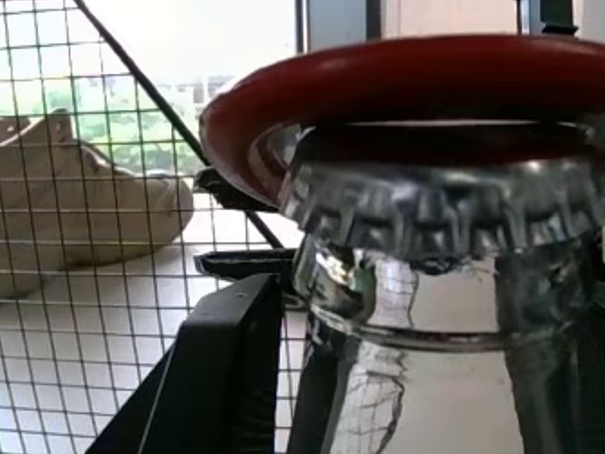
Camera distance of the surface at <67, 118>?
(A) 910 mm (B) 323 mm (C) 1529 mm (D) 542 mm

(D)

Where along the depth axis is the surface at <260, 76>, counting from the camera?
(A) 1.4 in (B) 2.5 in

(B)

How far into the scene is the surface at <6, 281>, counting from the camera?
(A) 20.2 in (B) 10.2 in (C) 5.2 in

(A)

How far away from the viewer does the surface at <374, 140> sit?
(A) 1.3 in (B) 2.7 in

(B)

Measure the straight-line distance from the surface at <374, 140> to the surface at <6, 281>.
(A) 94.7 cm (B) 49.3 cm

(B)

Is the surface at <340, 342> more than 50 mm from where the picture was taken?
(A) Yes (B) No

(A)

